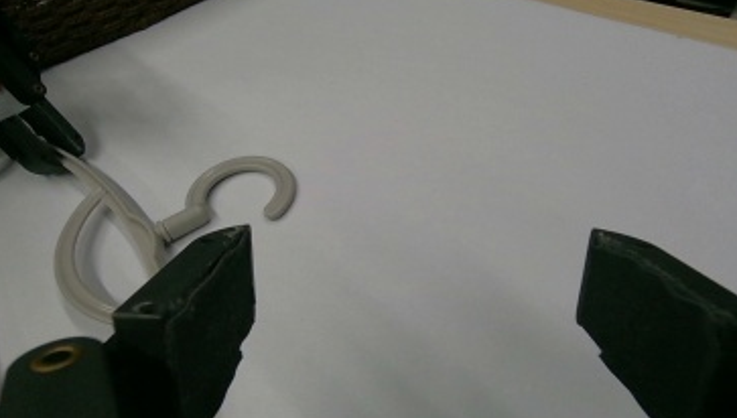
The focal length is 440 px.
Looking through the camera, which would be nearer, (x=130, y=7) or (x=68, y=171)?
(x=68, y=171)

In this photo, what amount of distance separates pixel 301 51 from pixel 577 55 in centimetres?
22.2

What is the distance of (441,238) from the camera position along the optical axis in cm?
23.9

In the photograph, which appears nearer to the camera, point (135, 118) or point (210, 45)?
point (135, 118)

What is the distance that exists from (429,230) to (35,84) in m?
0.272

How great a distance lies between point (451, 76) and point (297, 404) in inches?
10.00

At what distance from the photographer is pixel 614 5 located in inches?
14.92

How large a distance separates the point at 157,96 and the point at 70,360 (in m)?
0.339

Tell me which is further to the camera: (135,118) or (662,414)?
(135,118)

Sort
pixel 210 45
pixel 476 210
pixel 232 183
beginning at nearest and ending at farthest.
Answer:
pixel 476 210 < pixel 232 183 < pixel 210 45

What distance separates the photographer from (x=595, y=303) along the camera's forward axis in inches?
3.59

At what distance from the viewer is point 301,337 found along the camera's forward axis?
8.22 inches

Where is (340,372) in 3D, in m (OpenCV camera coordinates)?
(-0.013, 0.073, 0.197)

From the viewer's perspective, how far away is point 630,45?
0.337m

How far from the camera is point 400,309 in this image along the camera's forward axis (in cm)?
21.4

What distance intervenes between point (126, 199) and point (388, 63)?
8.45 inches

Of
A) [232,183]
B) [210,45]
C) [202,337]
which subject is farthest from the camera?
[210,45]

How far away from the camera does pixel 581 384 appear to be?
183mm

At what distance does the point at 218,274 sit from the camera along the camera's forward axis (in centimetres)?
7.8

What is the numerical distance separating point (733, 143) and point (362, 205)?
22.7 centimetres

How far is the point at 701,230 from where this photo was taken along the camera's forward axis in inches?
8.93

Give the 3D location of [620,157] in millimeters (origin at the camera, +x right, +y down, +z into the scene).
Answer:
(152, -31, 265)

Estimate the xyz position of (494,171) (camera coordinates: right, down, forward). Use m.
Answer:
(0.076, -0.023, 0.267)
